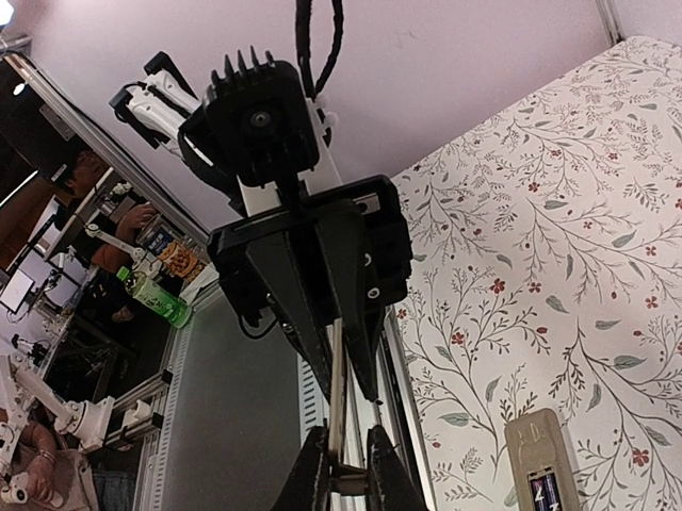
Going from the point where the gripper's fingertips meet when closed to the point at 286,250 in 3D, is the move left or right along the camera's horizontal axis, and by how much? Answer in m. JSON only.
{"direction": "left", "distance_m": 0.025}

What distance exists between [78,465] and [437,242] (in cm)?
99.6

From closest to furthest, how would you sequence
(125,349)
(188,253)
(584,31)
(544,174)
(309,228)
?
(309,228), (544,174), (584,31), (188,253), (125,349)

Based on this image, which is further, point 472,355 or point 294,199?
point 472,355

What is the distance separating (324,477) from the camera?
7.4 centimetres

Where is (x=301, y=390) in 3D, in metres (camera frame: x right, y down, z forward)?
(-0.057, 0.189, 0.476)

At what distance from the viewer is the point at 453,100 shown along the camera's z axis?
0.647m

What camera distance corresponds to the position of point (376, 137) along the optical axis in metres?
0.684

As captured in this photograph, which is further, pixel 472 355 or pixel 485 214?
pixel 485 214

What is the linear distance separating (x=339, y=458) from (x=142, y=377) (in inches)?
122.78

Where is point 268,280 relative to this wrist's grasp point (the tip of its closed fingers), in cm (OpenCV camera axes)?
(-3.2, -4.1, 5.5)

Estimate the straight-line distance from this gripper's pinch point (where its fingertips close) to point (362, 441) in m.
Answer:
0.319

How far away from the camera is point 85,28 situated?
471 mm

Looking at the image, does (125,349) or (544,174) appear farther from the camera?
(125,349)

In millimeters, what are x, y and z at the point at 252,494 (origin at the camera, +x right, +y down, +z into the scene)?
(-120, 319, 398)

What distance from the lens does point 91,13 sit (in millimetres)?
457

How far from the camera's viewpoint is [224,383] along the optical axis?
59.3cm

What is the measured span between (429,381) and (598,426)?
186 mm

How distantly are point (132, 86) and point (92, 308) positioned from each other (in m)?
3.393

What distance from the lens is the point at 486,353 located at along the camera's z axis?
0.351 metres

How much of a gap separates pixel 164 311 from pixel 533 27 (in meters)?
1.035

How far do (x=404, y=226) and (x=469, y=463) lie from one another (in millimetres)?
243

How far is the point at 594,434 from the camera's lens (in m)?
0.230

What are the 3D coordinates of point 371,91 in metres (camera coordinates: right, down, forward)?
(0.053, -0.300, 0.627)

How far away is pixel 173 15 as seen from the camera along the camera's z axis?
496mm

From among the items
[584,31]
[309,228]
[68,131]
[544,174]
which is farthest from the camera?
[68,131]

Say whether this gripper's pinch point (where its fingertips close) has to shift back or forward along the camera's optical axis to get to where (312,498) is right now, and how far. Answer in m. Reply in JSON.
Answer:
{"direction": "back", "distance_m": 0.033}
